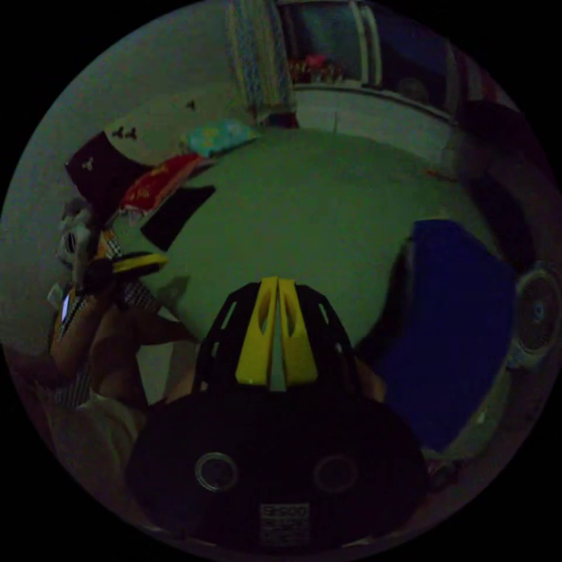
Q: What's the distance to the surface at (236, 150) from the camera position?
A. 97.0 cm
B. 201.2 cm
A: A
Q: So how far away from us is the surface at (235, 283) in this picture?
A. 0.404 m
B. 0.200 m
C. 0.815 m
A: A
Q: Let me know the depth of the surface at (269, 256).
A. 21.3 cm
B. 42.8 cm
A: B
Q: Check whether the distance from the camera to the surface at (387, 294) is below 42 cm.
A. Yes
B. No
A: A
